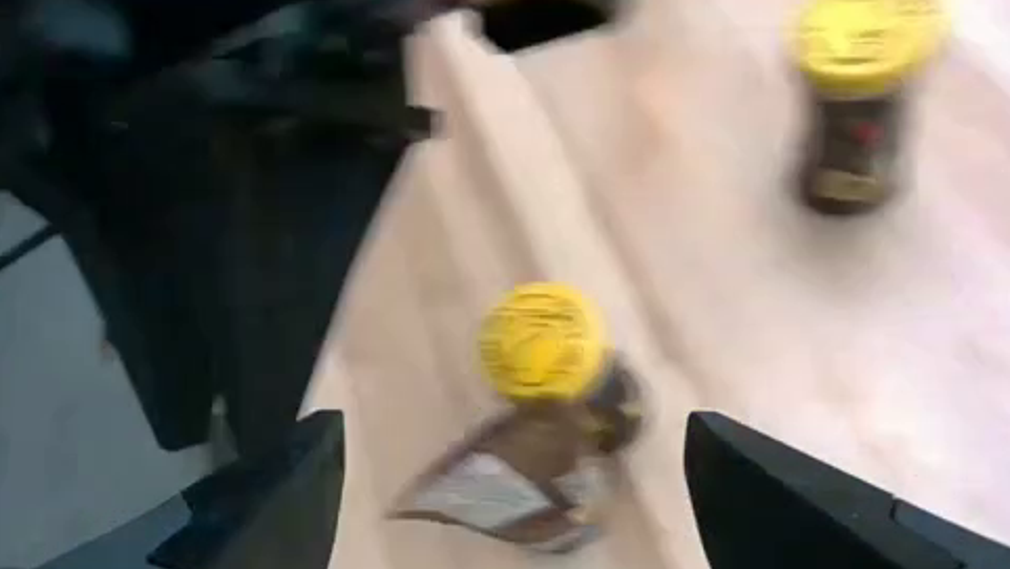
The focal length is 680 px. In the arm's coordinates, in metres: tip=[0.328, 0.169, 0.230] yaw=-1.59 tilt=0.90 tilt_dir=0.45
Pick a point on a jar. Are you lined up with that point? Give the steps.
Jar: at (870, 30)
Where the gripper would land if lowered straight down: (740, 547)
Offset right in the image ≈ 0.087 m
Offset up in the image ≈ 0.166 m
Image right, in the arm's axes = (cos(yaw), sin(yaw)) = (cos(-1.59), sin(-1.59)) = (-0.019, -1.000)
Image up, in the arm's axes = (-sin(yaw), cos(yaw)) = (1.000, -0.019)
Move = offset right · image right + offset up · image up = 0.087 · (-0.019, -1.000) + 0.166 · (1.000, -0.019) = (0.164, -0.090) m
Goal = tip + move = (0.328, 0.169) + (0.164, -0.090) = (0.492, 0.079) m
Distance to move = √(0.164² + (-0.090)²) = 0.187 m
Lined up (within 0.02 m)? 0.187 ≥ 0.02, so no
